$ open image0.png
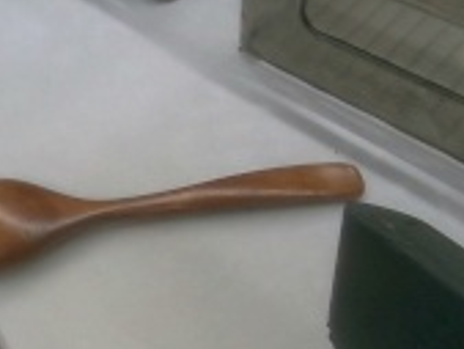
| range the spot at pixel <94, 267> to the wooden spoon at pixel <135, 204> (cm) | 3 |
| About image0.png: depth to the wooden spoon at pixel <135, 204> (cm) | 23 |
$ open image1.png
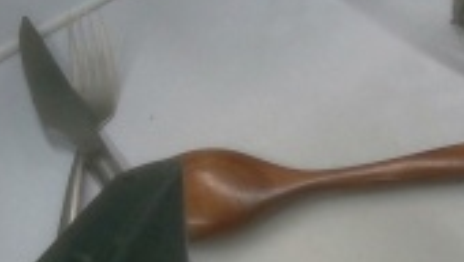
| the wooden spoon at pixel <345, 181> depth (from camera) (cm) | 23 |
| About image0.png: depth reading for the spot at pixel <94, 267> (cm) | 23 |
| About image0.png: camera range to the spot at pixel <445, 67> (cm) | 29 |
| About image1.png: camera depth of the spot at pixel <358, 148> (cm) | 25 |
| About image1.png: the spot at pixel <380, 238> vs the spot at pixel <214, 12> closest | spot at pixel <380, 238> |
